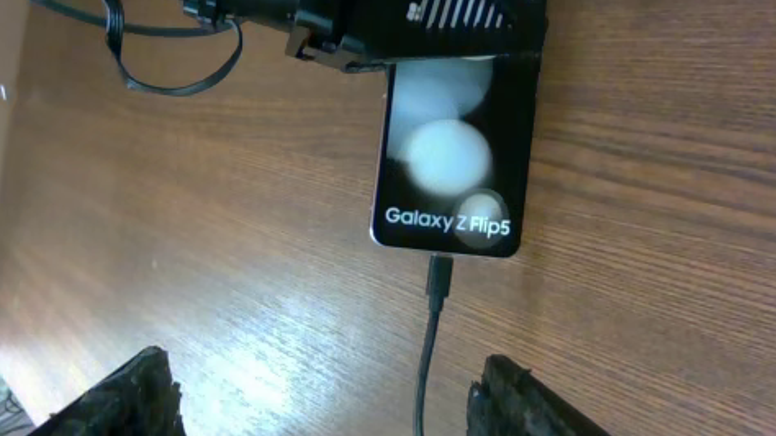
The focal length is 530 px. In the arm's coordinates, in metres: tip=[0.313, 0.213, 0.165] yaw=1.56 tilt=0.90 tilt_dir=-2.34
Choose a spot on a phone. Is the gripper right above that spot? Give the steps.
Phone: at (459, 112)
Where the gripper would land: (608, 310)
Gap right in the image ≈ -0.044 m
Gap up in the image ≈ 0.085 m
Image right, in the arm's axes = (cos(yaw), sin(yaw)) = (cos(1.56), sin(1.56)) = (0.011, 1.000)
Image up, in the arm's axes = (-sin(yaw), cos(yaw)) = (-1.000, 0.011)
Move = gap right × image right + gap up × image up = -0.044 × (0.011, 1.000) + 0.085 × (-1.000, 0.011) = (-0.085, -0.043) m
Goal = tip + move = (0.313, 0.213) + (-0.085, -0.043) = (0.228, 0.170) m
Length of the move = √((-0.085)² + (-0.043)²) = 0.095 m
Lined up (within 0.02 m)? 0.095 ≥ 0.02, so no
